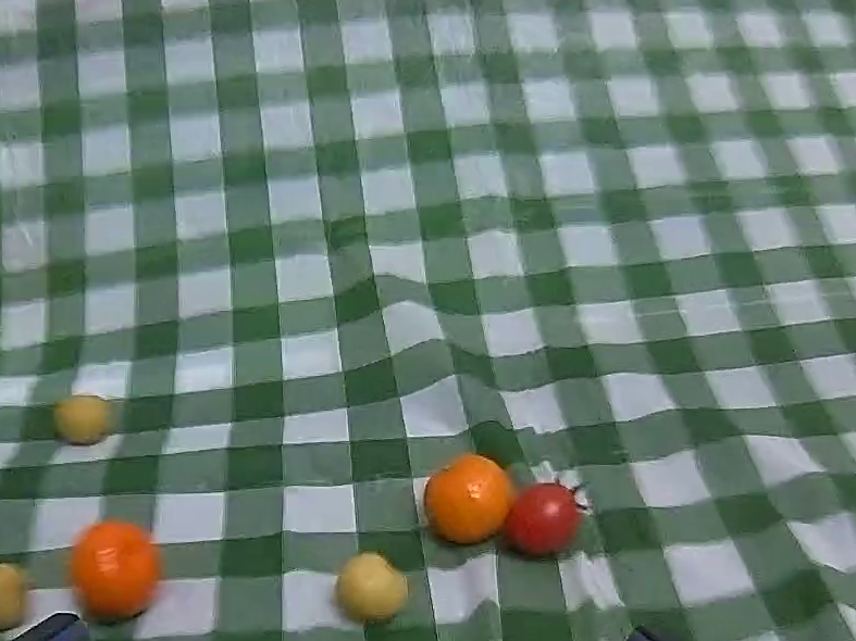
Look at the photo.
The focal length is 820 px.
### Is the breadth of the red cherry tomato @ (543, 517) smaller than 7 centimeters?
Yes.

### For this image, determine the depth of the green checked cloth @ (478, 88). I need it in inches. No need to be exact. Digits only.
20

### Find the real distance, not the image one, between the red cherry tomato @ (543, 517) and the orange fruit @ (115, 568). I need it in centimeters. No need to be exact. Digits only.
17

